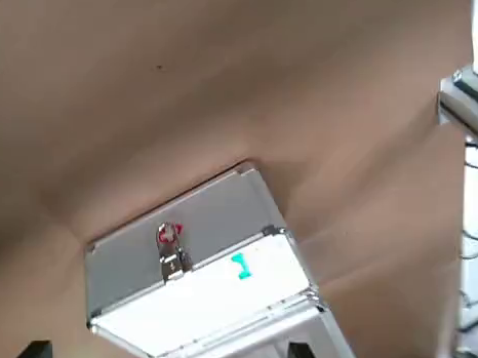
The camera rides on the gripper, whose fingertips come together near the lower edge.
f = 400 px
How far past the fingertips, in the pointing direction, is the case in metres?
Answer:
0.288 m
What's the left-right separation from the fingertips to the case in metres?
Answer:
0.013 m to the right
